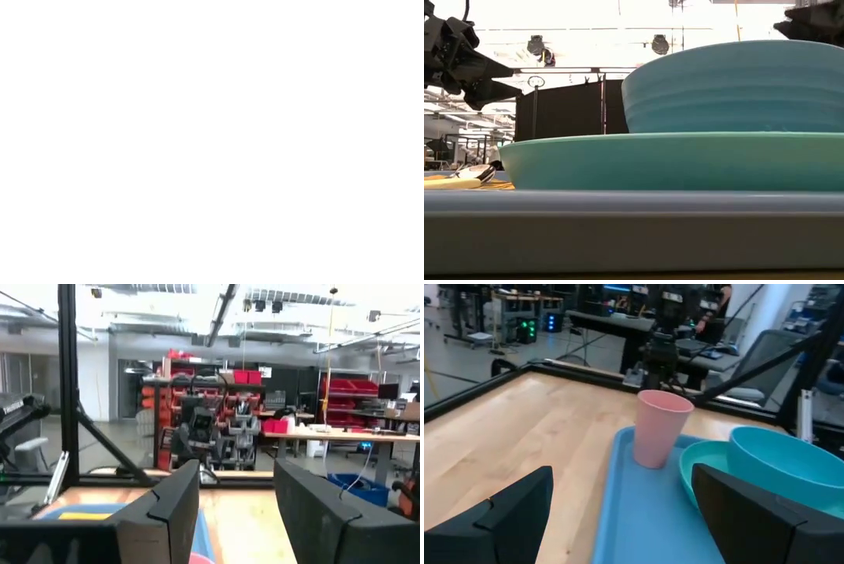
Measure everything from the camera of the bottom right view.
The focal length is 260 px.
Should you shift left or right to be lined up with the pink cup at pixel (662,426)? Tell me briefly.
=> Right, no doubt.
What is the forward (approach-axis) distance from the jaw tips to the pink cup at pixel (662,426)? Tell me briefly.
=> About 258 mm along the axis.
